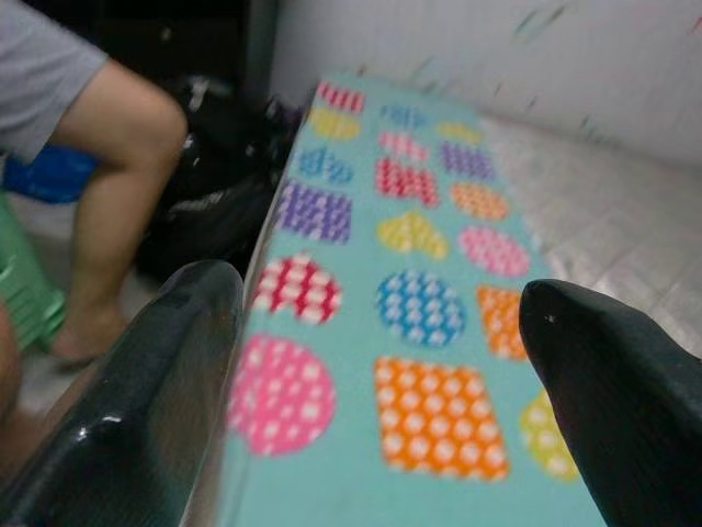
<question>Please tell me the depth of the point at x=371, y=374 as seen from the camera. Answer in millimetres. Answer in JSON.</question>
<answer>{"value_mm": 508}</answer>
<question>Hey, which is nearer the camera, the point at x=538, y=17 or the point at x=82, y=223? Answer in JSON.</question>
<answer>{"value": "point at x=82, y=223"}</answer>
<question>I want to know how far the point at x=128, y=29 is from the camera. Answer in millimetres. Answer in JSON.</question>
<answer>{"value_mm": 900}</answer>
